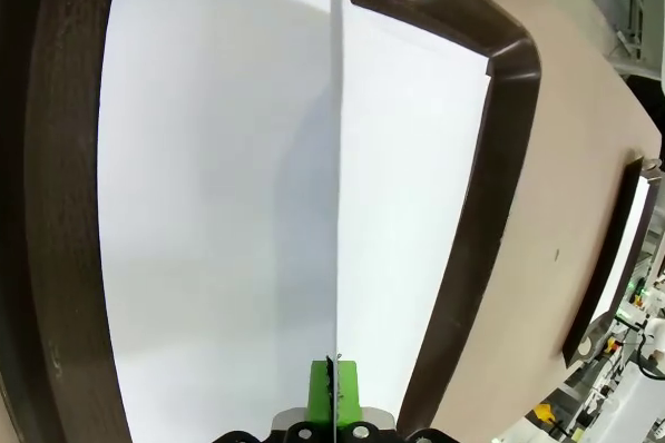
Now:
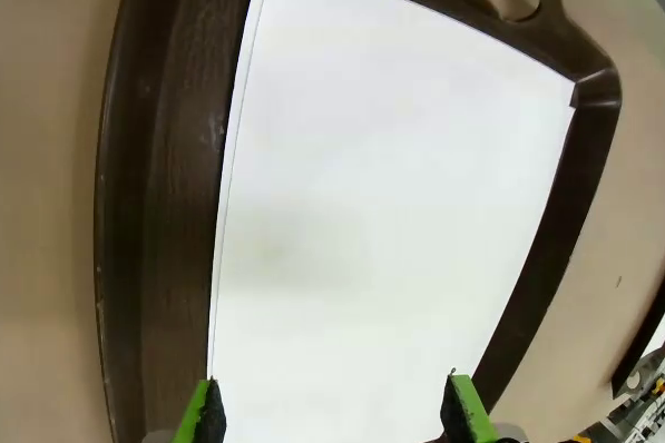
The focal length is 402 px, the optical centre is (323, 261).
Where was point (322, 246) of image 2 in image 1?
[221, 264]
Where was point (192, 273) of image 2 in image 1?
[86, 311]
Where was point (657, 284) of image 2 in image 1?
[597, 251]
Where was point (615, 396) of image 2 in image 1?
[568, 365]
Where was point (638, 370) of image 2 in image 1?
[588, 335]
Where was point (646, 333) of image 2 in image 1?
[592, 300]
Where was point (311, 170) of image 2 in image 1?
[197, 185]
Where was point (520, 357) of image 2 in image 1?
[459, 348]
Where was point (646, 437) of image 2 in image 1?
[606, 396]
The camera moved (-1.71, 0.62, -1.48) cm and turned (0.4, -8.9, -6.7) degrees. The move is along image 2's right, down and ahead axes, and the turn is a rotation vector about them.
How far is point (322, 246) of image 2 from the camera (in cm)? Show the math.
Match in image 1: (221, 264)
Lens distortion: small
With the camera's turn undone = (221, 264) rotated by (-0.4, 8.9, 6.7) degrees = (285, 259)
Shift in x = 285 − 322 = -37 px
Pixels from centre = 285 − 323 = -38 px
Depth = (focal length × move right − pixels from centre × move ahead) / shift = (402 × (-1.71) − (-38) × (-1.48)) / (-37) = (-687.42 − 56.24) / (-37) = -743.66 / (-37) = 20.1 cm
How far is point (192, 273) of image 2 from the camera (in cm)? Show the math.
Match in image 1: (86, 311)
Lens distortion: too large to triangulate
Estimated depth ≈ 17.3 cm
